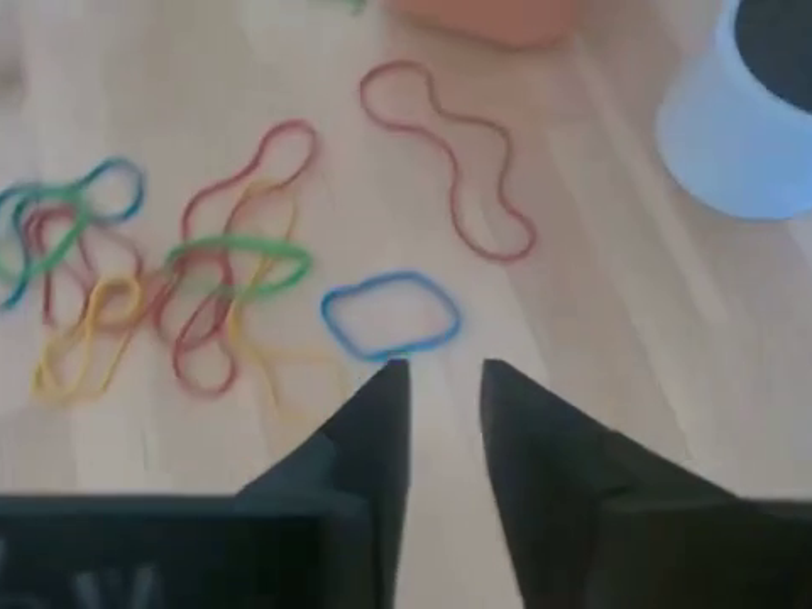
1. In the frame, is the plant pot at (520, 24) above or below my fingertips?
above
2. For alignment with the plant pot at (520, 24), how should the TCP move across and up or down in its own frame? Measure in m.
right: 0.062, up: 0.092
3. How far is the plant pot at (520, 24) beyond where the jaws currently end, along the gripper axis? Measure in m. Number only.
0.235
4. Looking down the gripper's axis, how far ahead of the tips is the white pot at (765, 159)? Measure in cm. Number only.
15.1
